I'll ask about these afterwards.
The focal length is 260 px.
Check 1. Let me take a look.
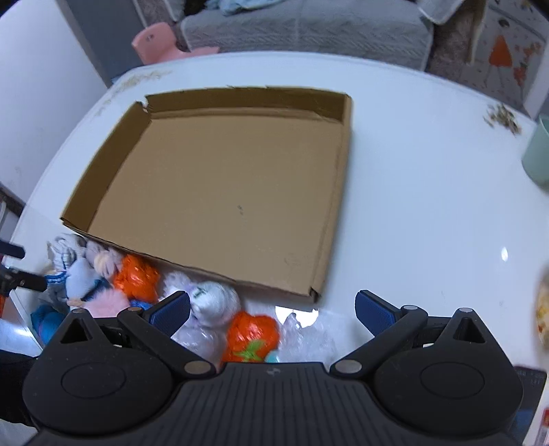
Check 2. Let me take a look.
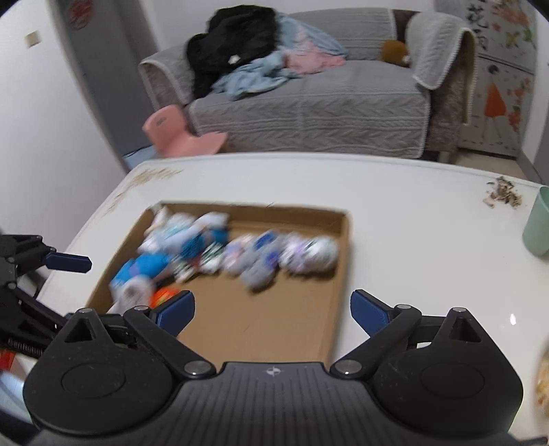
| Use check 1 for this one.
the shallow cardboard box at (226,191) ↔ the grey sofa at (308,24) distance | 80.5cm |
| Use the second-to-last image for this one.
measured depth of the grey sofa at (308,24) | 65.6cm |
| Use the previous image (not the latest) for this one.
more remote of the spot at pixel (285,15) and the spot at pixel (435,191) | the spot at pixel (285,15) |
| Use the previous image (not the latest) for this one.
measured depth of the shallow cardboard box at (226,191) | 26.5cm |
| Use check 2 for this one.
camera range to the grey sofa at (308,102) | 89.1cm |
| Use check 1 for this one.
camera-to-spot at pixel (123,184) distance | 30.3cm |
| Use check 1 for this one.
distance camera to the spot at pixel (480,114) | 26.5cm |
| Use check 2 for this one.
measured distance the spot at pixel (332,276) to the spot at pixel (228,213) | 15.9cm |
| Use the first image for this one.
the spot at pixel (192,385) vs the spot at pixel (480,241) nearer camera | the spot at pixel (192,385) |
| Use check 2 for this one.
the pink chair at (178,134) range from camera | 103.7cm |
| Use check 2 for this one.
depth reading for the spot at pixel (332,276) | 27.8cm |
